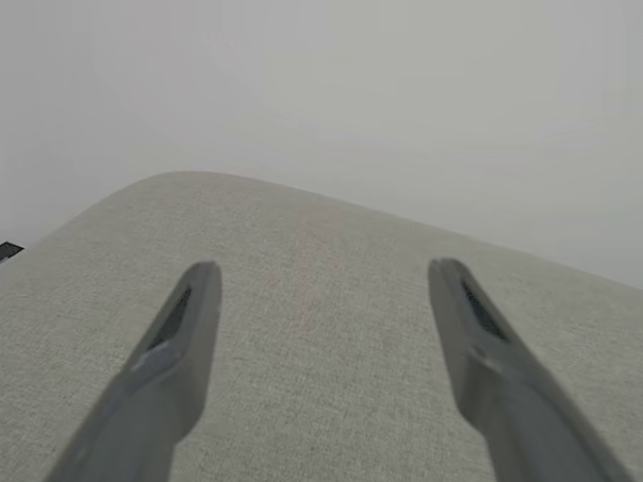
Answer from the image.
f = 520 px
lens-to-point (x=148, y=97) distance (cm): 65.1
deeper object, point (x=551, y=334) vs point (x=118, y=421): point (x=551, y=334)
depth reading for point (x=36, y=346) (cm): 28.0
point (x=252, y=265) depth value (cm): 36.2
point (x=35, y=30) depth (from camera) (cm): 64.9
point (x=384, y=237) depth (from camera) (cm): 42.2
